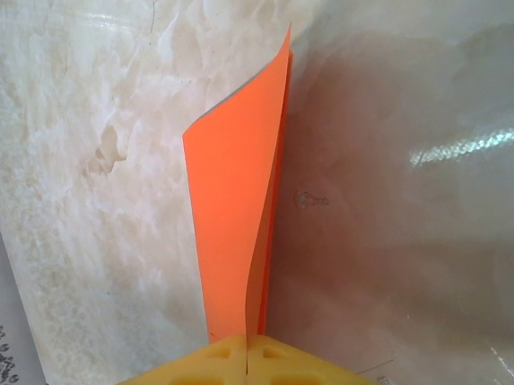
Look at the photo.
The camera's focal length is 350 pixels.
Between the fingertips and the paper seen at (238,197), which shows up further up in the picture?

The paper seen at (238,197).

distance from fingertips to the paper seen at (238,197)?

Approximately 61 millimetres.

